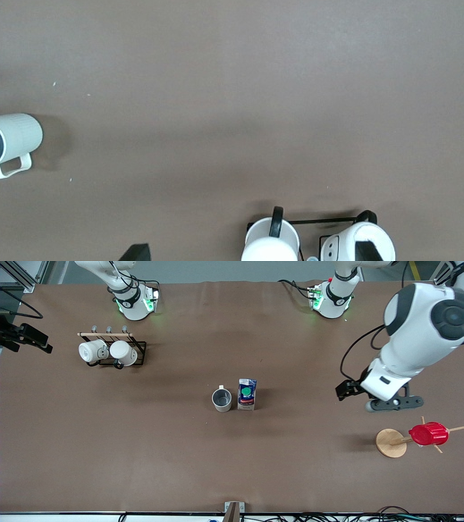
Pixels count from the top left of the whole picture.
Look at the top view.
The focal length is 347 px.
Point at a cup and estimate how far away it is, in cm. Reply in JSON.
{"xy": [15, 142], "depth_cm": 57.6}
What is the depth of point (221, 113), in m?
0.634
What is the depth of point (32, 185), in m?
0.660
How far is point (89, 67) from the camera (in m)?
0.628
